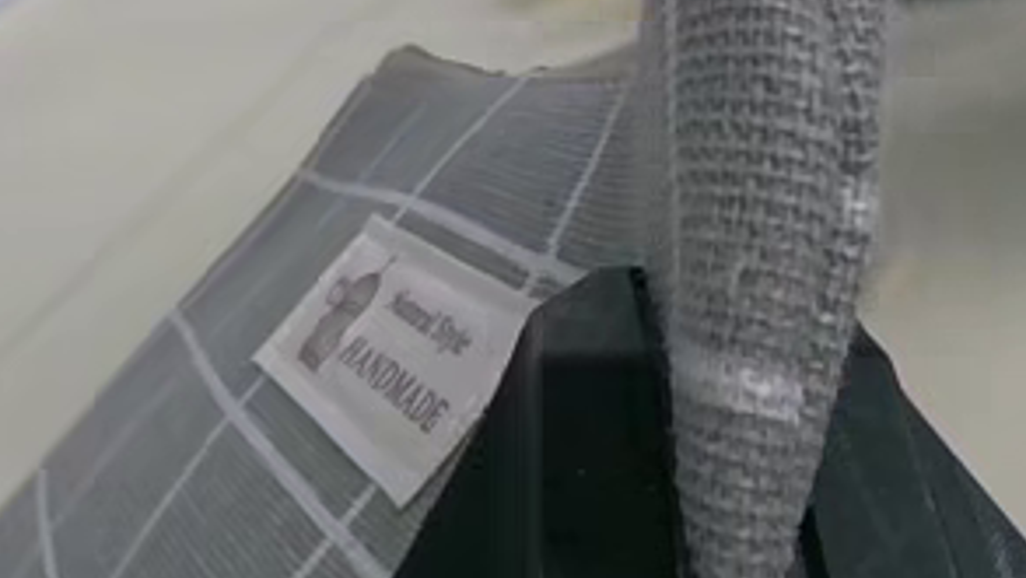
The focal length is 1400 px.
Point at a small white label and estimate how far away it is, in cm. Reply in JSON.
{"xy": [397, 345], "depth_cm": 15.2}
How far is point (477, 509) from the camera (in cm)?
6.8
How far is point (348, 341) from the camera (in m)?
0.161
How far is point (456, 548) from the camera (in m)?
0.066
